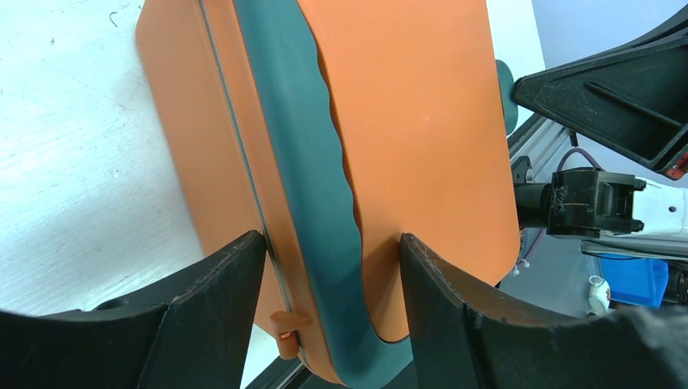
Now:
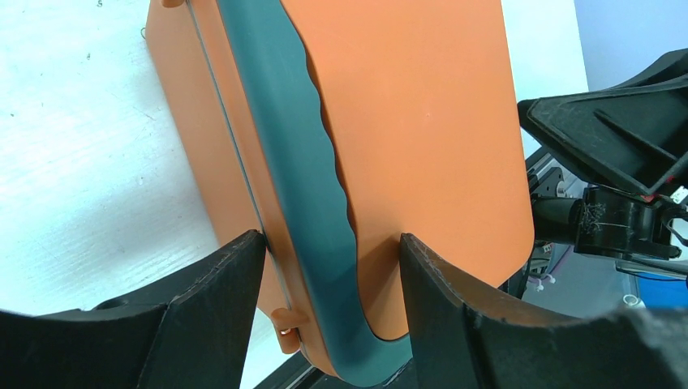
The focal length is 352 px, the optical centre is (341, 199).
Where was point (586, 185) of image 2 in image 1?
[555, 169]
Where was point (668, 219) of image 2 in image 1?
[630, 193]
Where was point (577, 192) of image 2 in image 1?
[545, 177]
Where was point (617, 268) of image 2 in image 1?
[582, 251]
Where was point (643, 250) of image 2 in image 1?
[608, 226]
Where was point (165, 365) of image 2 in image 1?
on the gripper
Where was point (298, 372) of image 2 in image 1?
[286, 372]
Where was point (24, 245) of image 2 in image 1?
out of view
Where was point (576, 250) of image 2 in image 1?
[548, 232]
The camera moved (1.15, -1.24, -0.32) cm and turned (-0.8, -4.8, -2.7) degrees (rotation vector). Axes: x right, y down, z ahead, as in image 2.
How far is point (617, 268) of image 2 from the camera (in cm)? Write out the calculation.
Match in image 1: (582, 251)
Lens distortion: small
Corrected for the turn = (582, 251) rotated by (0.8, 4.8, 2.7) degrees = (625, 262)
Parallax in x = 625 − 617 = 8 px, too small to triangulate
Estimated depth ≈ 67.5 cm
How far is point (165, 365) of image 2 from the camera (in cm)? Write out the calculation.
Match in image 1: it moves with the camera, so can't triangulate
Estimated depth ≈ 6.8 cm
